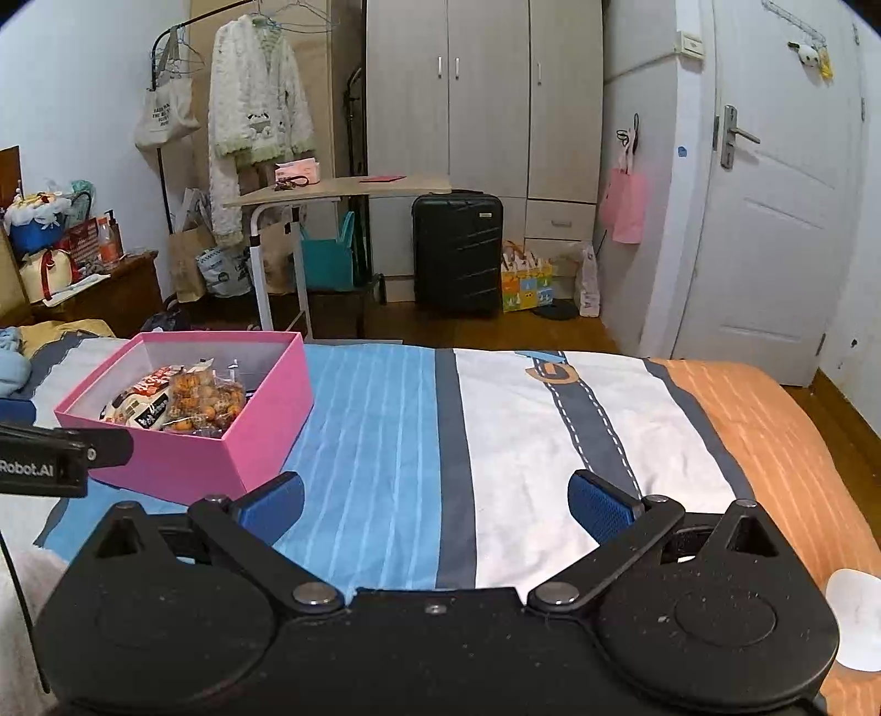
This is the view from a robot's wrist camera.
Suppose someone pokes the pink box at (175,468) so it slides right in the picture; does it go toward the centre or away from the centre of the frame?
toward the centre

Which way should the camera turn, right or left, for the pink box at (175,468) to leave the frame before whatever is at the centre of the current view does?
right

